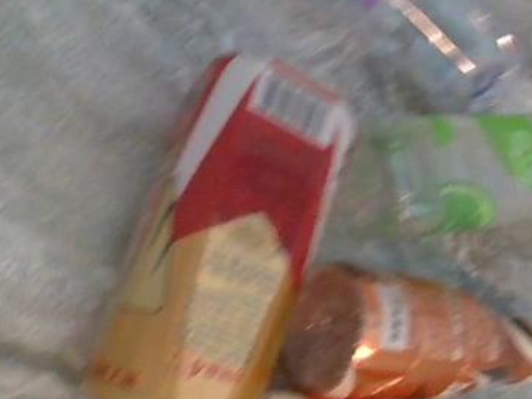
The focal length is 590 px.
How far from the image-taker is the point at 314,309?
24.6cm

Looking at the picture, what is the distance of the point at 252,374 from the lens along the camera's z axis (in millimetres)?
202

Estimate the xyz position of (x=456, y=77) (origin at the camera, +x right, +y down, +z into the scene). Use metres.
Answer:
(0.101, -0.064, 0.314)

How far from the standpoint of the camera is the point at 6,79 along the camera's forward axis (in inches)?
9.54

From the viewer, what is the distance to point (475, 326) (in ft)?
0.830

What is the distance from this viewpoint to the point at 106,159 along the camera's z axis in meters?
0.254

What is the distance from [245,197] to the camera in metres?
0.208

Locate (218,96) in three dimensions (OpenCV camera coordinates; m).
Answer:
(-0.017, -0.037, 0.218)

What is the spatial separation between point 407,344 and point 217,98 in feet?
0.395

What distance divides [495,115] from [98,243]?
0.641 feet

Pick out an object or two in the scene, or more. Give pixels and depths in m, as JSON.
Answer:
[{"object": "red-and-gold bottle", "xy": [222, 264], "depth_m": 0.200}]

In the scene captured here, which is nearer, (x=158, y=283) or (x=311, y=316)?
(x=158, y=283)

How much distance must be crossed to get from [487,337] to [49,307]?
0.190 meters

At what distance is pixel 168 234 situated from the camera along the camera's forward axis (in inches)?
8.03

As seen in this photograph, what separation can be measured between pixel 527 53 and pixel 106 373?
0.332m

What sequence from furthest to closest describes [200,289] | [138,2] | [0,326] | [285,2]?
[285,2] > [138,2] > [0,326] > [200,289]

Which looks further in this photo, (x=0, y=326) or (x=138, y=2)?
(x=138, y=2)

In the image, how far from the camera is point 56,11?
256 millimetres
